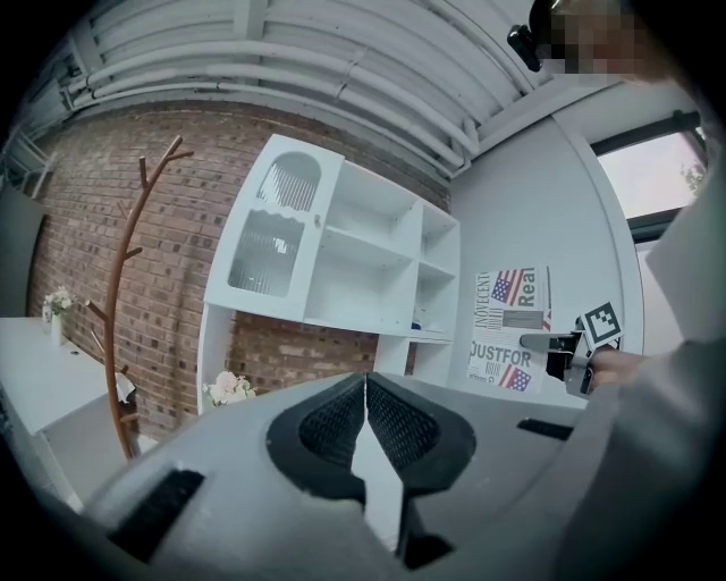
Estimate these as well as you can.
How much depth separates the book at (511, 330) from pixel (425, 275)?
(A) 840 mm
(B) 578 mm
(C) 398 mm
B
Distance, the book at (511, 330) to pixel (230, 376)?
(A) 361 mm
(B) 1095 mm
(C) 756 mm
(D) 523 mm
C
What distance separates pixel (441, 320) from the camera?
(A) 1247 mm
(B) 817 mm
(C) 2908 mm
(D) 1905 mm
B
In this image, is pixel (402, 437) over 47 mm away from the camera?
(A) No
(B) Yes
B
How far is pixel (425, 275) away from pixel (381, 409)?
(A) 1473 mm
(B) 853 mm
B
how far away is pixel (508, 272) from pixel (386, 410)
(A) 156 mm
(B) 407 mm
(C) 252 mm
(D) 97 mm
B
